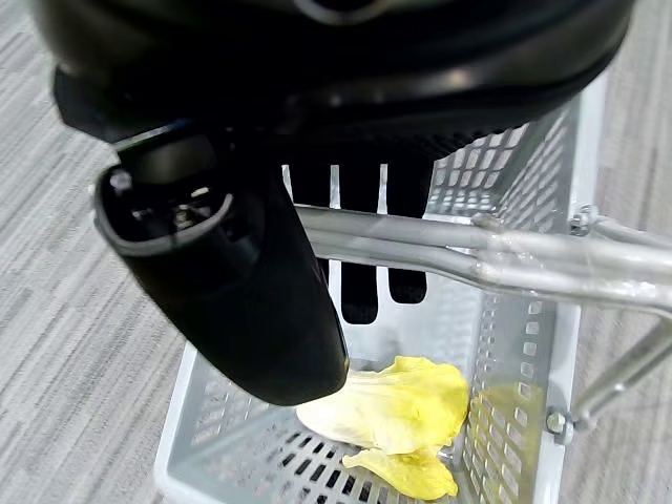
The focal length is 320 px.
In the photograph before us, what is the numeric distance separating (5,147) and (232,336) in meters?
1.57

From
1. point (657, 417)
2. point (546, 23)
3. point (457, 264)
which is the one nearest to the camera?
point (546, 23)

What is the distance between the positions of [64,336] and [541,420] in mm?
953

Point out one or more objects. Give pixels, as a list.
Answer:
- pale yellow leafy vegetable [394, 403]

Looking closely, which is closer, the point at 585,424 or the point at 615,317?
the point at 585,424

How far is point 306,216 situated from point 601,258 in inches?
3.90

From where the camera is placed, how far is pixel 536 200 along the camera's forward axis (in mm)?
244

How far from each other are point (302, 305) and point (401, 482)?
28.3cm

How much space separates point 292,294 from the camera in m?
0.07

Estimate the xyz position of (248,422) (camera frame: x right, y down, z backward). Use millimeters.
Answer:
(-88, 162, -319)

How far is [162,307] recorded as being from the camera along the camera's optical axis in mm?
64

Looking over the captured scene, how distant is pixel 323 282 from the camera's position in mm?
81

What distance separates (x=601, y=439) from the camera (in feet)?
1.67

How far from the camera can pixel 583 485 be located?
0.49 m

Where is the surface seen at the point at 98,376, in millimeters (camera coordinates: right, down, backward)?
(-524, 251, -695)

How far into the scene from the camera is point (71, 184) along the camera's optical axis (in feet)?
3.12

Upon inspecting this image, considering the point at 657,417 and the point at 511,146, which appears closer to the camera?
the point at 511,146

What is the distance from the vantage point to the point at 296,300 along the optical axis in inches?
2.80
